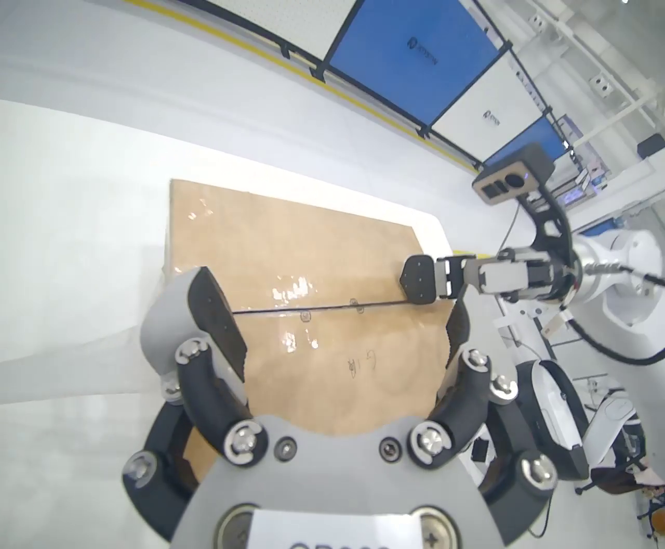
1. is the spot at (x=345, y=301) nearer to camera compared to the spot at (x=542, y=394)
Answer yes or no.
yes
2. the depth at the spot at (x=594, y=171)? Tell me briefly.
Close to 4.81 meters.
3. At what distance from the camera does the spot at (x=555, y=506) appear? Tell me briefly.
Roughly 1.52 meters from the viewpoint.
